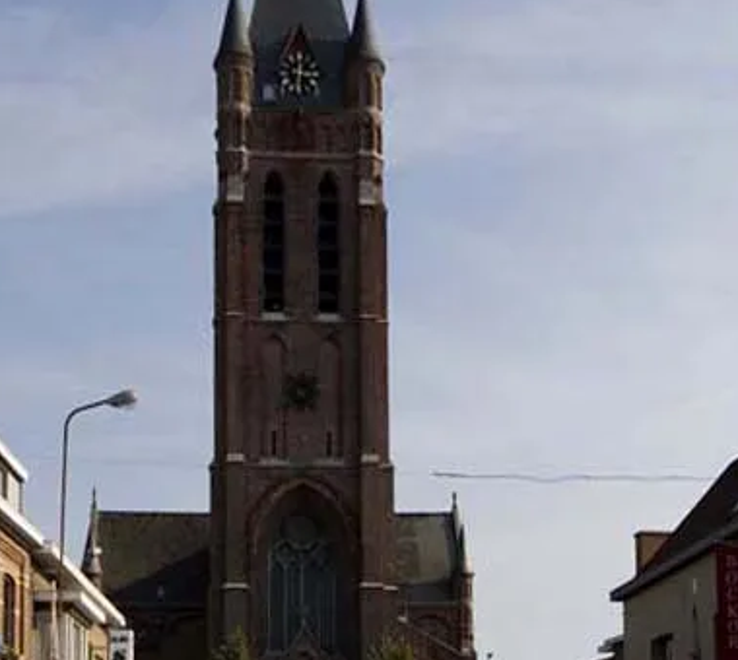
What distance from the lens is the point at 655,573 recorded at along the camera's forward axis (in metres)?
48.5

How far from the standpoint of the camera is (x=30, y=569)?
150 feet

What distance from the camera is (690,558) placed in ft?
144

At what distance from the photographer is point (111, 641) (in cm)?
6833

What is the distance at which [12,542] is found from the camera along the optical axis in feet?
138

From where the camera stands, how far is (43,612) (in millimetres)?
49155

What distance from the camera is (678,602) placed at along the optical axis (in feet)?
152

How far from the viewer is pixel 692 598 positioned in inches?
1747
